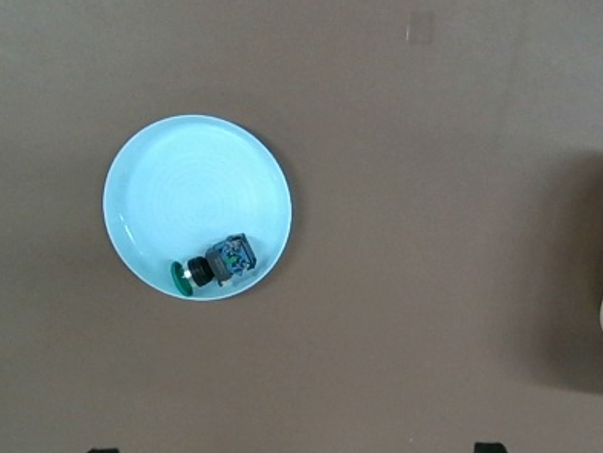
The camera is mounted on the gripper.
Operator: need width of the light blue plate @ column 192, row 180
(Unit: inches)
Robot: roughly 7.3 in
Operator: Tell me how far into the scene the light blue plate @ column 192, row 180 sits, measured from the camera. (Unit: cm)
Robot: 59.1 cm, roughly.
